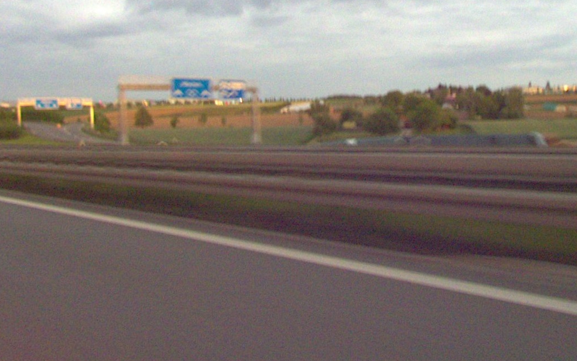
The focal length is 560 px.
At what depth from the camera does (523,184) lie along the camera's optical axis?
8.97m

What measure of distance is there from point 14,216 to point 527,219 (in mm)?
10240

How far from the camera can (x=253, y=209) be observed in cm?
1056

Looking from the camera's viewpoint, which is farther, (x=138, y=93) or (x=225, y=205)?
(x=138, y=93)

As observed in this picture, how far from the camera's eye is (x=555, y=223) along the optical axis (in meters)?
5.61

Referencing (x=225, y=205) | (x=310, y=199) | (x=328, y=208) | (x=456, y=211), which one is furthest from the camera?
(x=225, y=205)

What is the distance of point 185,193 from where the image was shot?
40.7ft

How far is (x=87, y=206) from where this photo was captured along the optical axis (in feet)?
42.7

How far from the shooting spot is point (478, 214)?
632cm

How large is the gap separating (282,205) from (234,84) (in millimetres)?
61796

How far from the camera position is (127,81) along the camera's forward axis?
64.4 metres

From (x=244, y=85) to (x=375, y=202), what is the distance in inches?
2582

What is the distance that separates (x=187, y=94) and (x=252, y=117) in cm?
1016

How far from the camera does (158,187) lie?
1160 centimetres

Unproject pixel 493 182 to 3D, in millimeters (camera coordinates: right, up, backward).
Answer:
(3486, -40, -9197)

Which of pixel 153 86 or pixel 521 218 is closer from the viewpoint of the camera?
pixel 521 218

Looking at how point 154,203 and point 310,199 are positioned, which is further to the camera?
point 154,203

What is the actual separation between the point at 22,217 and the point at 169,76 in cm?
5643

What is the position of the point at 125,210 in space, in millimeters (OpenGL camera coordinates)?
(-3251, -562, -11910)

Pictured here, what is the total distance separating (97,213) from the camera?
39.7ft

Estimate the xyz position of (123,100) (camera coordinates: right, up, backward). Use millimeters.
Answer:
(-17919, 8638, -63514)

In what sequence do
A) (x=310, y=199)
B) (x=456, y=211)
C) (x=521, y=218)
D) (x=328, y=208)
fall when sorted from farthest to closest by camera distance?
(x=328, y=208) > (x=310, y=199) > (x=456, y=211) > (x=521, y=218)

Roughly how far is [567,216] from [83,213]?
9761 mm
